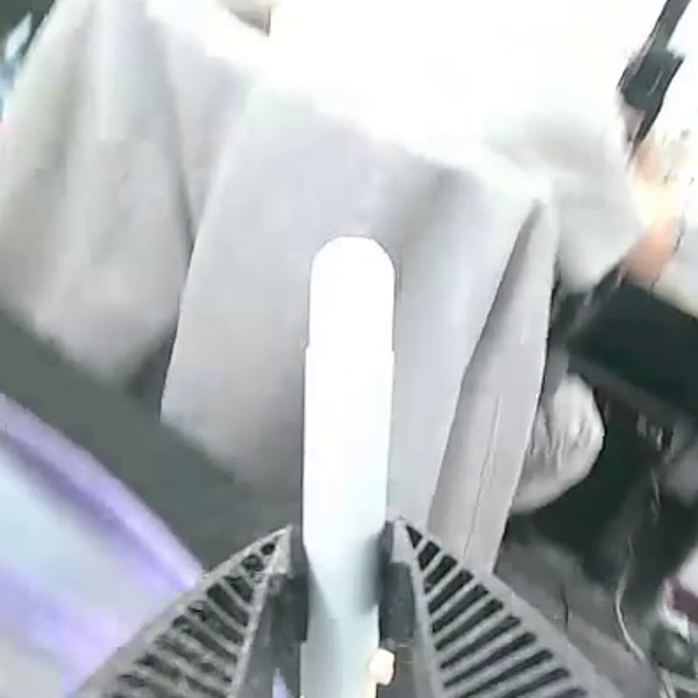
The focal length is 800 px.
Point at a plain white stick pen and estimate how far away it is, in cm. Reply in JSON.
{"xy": [350, 361], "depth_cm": 12.0}
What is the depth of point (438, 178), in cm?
58.2
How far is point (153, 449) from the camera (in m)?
0.508
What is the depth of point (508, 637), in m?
0.101
